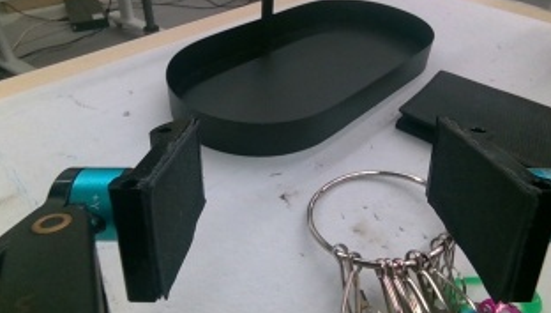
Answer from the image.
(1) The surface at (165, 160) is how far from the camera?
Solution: Approximately 8 centimetres.
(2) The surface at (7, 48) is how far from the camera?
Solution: Approximately 151 centimetres.
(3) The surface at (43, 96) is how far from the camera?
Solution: Approximately 33 centimetres.
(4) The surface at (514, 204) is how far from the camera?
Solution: Approximately 8 centimetres.
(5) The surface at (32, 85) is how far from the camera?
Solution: Approximately 35 centimetres.
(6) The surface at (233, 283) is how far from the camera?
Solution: Approximately 20 centimetres.
